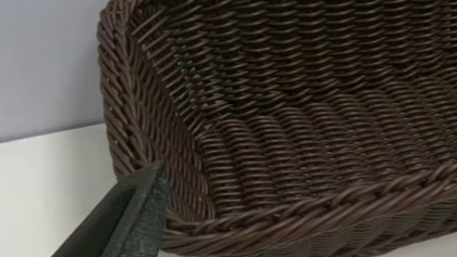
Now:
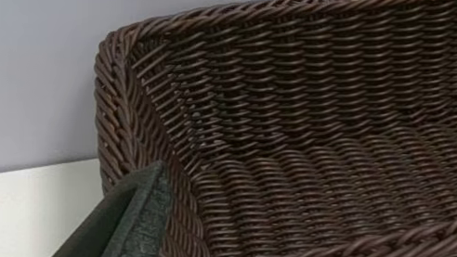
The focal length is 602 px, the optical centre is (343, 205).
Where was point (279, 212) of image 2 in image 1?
[279, 168]
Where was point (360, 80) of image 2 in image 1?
[353, 36]
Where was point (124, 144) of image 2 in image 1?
[128, 108]
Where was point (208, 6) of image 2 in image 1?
out of view
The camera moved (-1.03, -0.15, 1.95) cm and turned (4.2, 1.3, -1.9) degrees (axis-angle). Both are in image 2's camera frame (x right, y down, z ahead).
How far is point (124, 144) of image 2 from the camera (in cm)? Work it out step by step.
Match in image 1: (128, 108)
Lens distortion: small
Without the rotation = (128, 108) rotated by (-4.2, -1.3, 1.9) degrees = (117, 145)
Parallax in x = 117 − 124 = -7 px, too small to triangulate
Estimated depth ≈ 27.8 cm
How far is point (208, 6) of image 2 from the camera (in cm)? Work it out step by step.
Match in image 1: out of view, so can't triangulate
Estimated depth ≈ 35.7 cm
